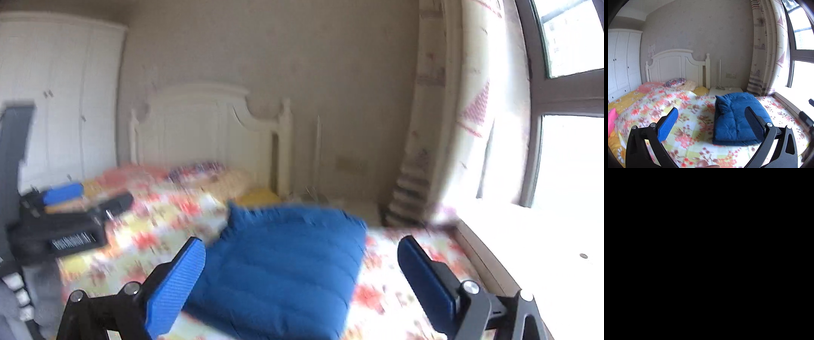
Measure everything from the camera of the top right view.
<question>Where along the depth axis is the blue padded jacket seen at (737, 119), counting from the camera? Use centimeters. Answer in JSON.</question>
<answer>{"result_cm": 25.5}</answer>
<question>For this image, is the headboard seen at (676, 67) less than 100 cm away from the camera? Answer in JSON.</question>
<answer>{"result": false}</answer>
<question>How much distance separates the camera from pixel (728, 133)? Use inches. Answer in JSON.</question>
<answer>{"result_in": 8.3}</answer>
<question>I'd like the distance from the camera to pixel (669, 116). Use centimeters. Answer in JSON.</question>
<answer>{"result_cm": 8.2}</answer>
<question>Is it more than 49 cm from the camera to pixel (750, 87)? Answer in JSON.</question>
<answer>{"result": true}</answer>
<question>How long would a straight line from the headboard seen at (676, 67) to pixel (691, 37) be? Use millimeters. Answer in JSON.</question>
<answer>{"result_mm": 598}</answer>
